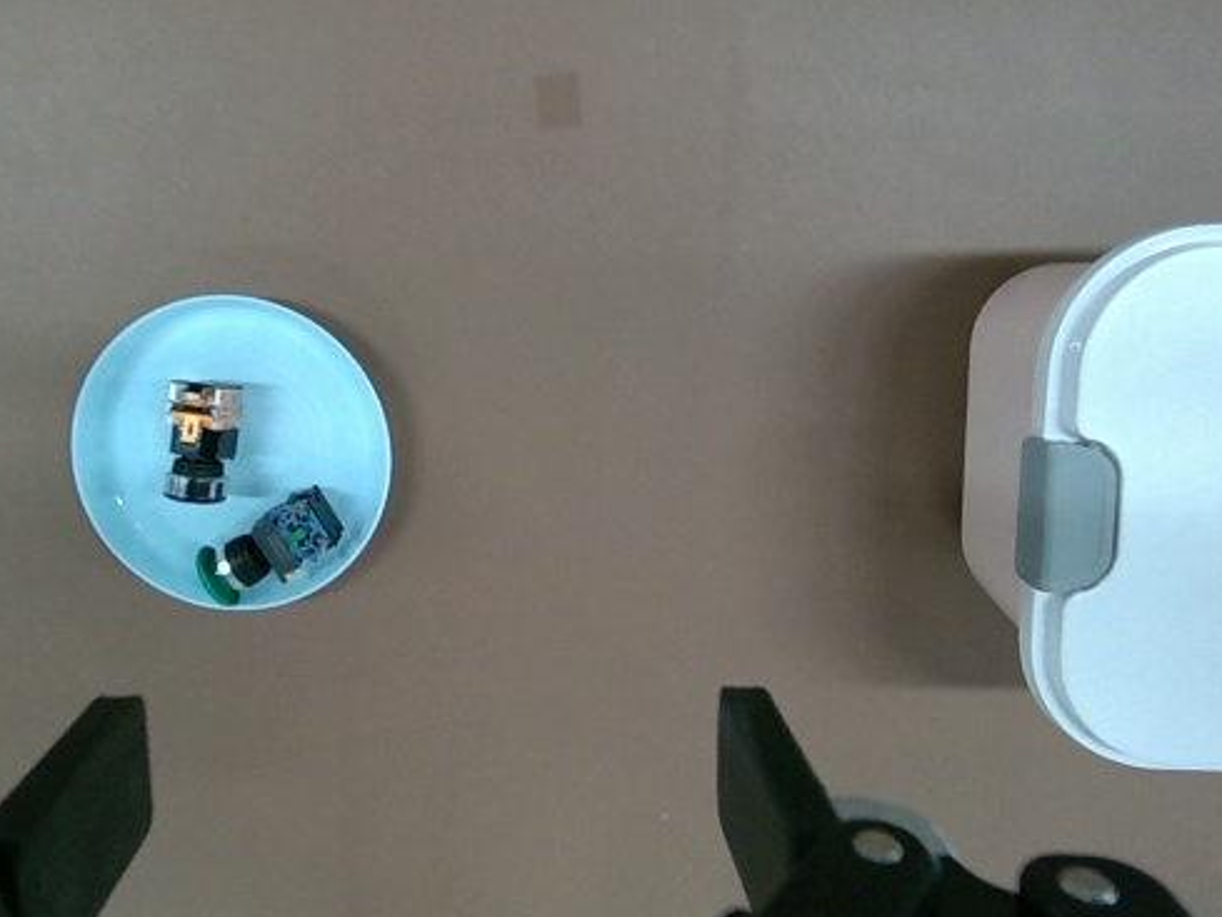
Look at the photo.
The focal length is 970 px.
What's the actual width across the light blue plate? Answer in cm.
roughly 18.8 cm

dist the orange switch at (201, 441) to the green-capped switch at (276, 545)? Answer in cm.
I get 7.3 cm.

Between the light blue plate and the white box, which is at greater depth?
I think the light blue plate.

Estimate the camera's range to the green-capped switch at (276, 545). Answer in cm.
Estimated at 54.5 cm.

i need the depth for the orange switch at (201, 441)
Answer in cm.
The camera is 52.9 cm from the orange switch at (201, 441).

